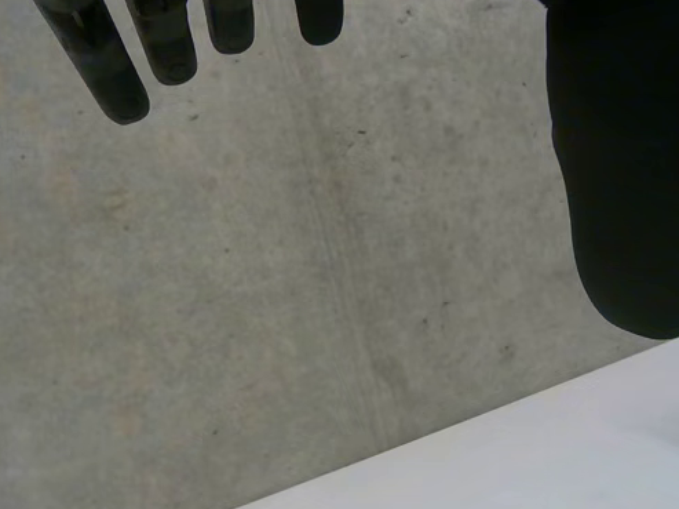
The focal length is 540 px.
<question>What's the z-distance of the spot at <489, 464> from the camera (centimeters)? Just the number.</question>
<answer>63</answer>
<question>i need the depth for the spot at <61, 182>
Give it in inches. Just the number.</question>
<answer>25</answer>
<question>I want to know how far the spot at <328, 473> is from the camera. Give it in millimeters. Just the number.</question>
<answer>717</answer>
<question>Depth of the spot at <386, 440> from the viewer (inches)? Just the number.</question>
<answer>29</answer>
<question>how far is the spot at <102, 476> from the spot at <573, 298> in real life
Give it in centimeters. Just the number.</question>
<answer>69</answer>
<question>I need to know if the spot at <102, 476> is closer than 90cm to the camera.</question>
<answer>yes</answer>
